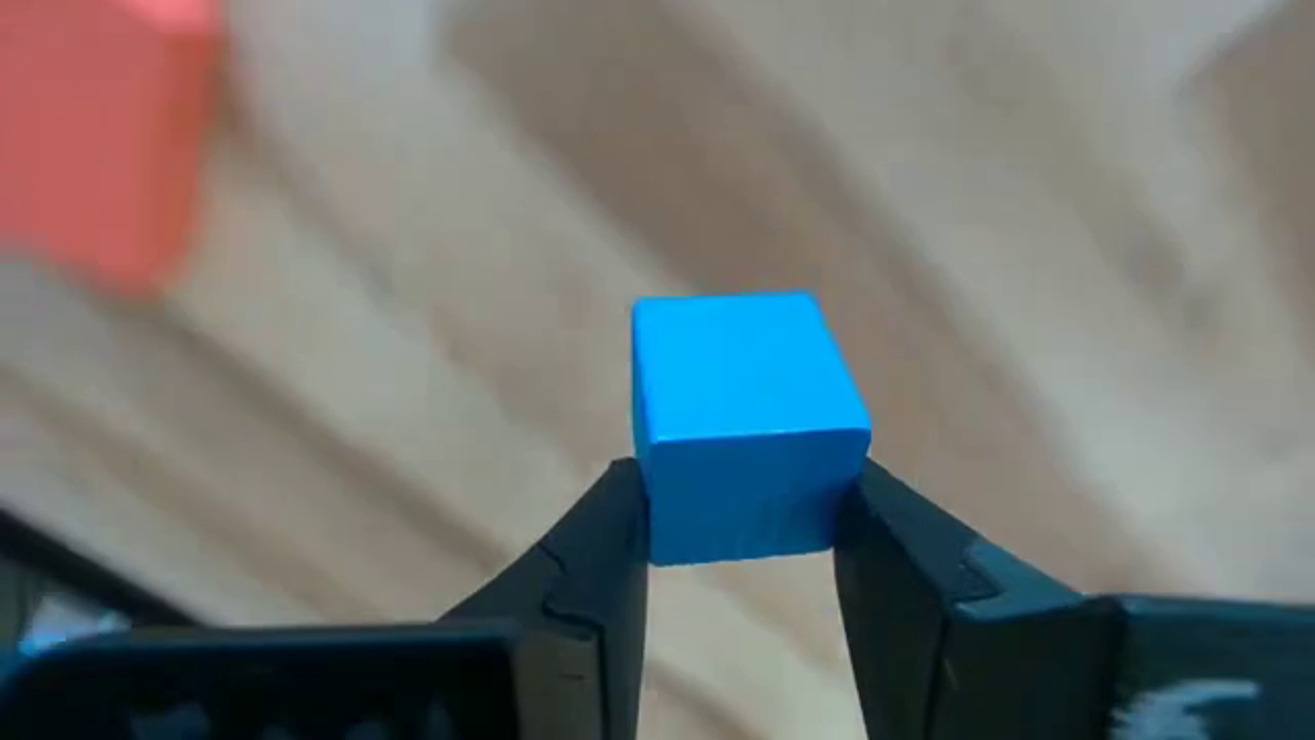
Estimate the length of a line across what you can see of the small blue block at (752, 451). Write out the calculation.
Physical span ≈ 4.0 cm
Endpoints: (747, 294), (756, 559)
Span in the image = √((756 - 747)² + (559 - 294)²) = 265 px
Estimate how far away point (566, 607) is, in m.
0.062
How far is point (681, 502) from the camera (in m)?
0.088
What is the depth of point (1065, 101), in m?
0.128
